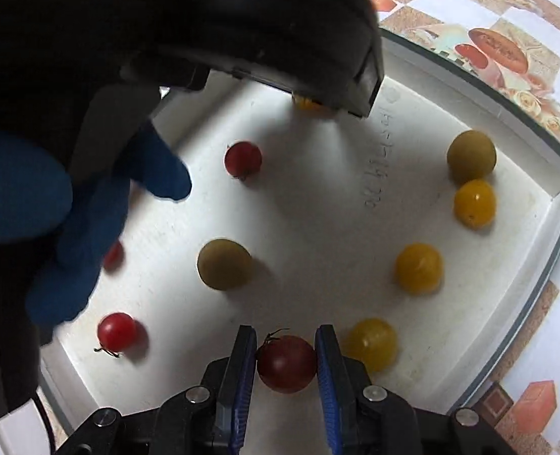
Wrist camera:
Q1. Measure how far pixel (330, 143) and pixel (480, 88) are from each other. Give it in inches.
A1. 3.6

Q2. Let me check the distance from pixel (497, 184) to pixel (355, 201). Give it in inches.
A2. 3.3

Q3. How far from pixel (140, 248) is pixel (155, 319) (inches)?
A3. 1.8

Q4. How far away does pixel (480, 88) sit from the point where this was shot (inches)?
A4. 5.0

Q5. is pixel (433, 115) closer than 4 inches to the camera
Yes or no?
A5. no

Q6. distance from camera to pixel (155, 319) (inches)?
A6. 6.2

